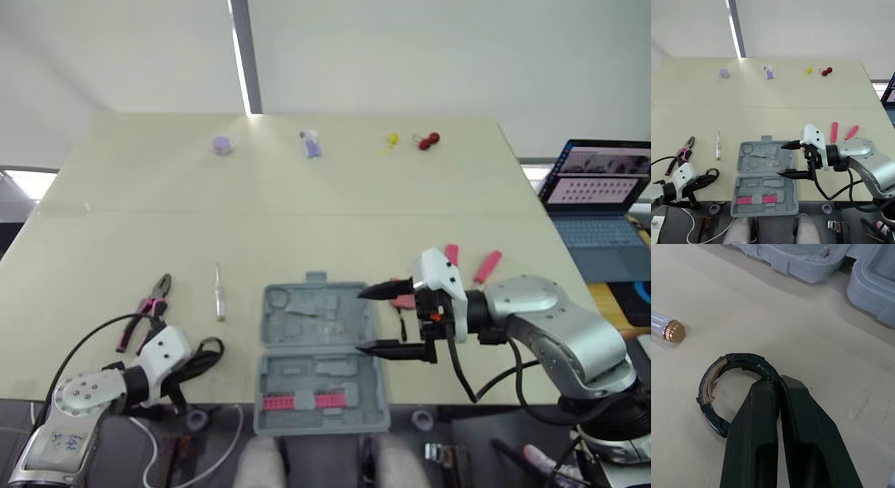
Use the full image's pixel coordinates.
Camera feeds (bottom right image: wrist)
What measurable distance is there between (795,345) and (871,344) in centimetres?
4.2

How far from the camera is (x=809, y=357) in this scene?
10.9 centimetres

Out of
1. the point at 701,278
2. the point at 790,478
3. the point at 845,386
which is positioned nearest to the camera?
the point at 790,478

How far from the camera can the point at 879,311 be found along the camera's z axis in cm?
11.8

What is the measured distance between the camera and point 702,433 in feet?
0.295

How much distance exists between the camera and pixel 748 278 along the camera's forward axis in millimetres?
129

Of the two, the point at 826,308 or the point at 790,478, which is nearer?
the point at 790,478

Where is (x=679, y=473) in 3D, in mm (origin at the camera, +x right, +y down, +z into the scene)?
(-41, 47, 85)

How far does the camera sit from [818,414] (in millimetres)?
70

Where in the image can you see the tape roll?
[742, 356]

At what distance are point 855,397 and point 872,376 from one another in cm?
1.5

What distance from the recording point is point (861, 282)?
0.114 metres

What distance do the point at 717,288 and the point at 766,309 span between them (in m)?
0.036

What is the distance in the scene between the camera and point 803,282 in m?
0.127

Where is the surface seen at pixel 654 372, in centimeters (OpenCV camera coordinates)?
(-6.4, 0.3, 10.3)

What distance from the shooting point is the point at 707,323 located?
11.6 cm

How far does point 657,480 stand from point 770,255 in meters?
0.140

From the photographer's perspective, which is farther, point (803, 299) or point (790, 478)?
point (803, 299)
